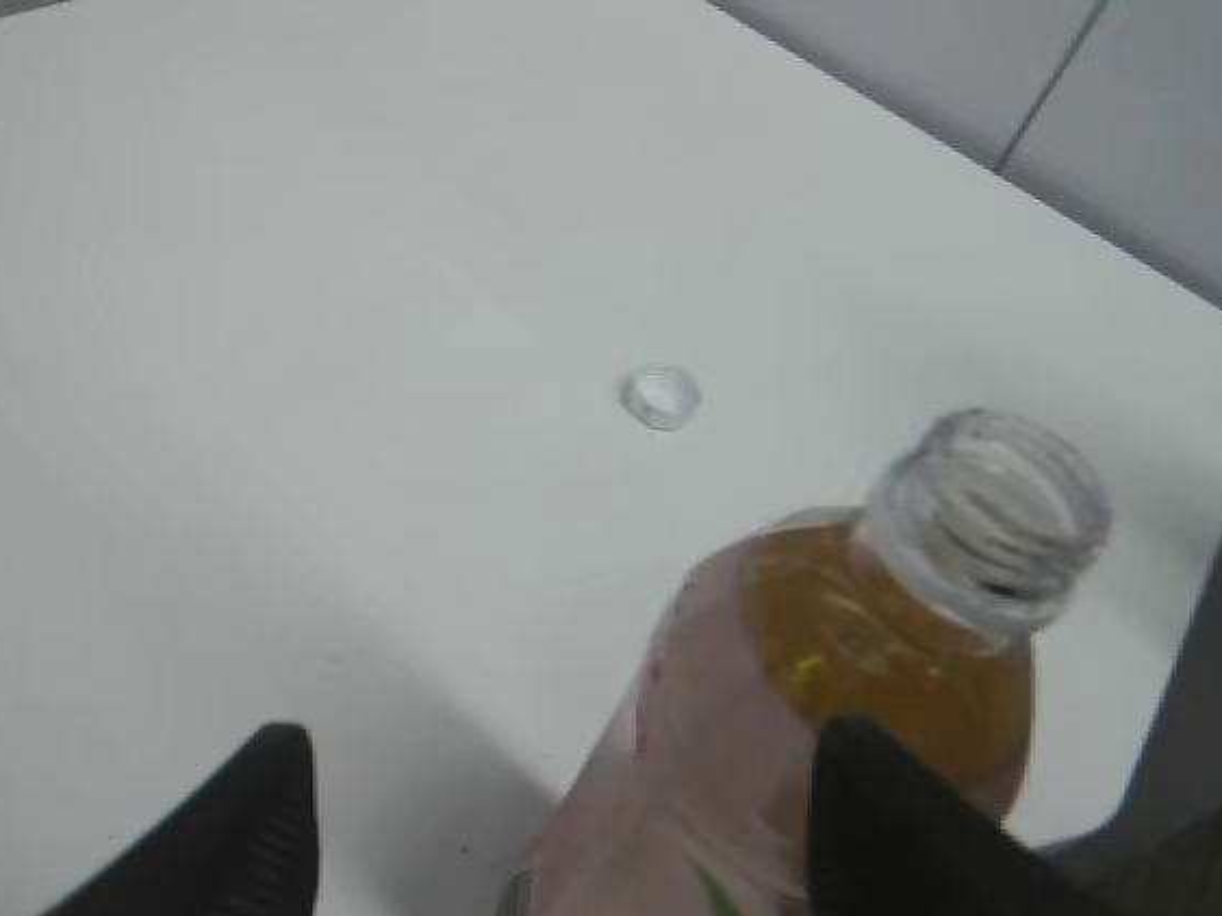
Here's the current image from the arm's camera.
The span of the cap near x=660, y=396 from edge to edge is 3.6 cm.
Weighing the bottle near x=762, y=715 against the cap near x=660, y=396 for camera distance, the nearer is the bottle.
